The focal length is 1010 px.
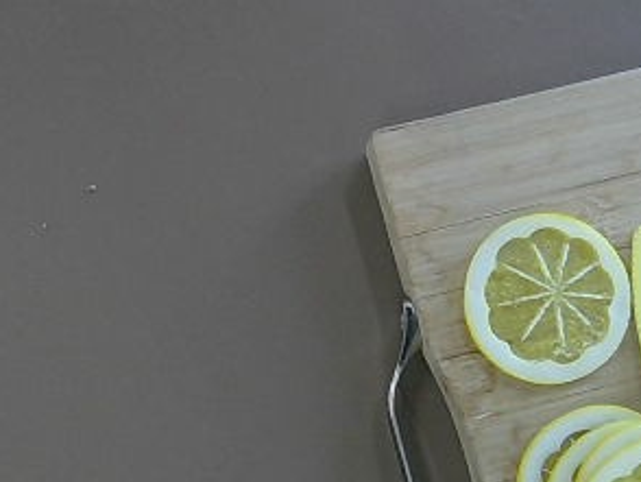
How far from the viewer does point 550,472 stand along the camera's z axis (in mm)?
332

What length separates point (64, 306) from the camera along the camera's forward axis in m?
0.355

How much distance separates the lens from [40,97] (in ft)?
1.218

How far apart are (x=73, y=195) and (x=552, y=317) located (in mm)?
174

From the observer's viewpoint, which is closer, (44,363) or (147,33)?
(44,363)

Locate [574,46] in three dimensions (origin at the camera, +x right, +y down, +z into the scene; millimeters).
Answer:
(96, -73, 390)

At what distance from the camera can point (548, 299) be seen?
0.346m

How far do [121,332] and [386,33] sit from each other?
0.149 m

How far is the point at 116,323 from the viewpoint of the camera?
1.164 ft

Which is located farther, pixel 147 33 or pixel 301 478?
pixel 147 33

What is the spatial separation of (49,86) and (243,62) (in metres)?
0.072

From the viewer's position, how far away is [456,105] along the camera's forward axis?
38.1 centimetres

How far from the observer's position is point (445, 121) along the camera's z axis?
1.185 ft

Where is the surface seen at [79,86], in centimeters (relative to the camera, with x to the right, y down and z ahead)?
(-8.9, -5.7, 37.3)

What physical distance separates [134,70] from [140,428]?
13.1 cm

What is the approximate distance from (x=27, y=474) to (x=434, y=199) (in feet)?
0.555

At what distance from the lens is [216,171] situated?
370 millimetres

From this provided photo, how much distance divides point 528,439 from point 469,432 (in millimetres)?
20

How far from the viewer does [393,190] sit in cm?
35.4

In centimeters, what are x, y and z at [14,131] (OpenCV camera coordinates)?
(-11.1, -4.0, 36.8)

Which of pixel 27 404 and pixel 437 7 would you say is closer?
pixel 27 404
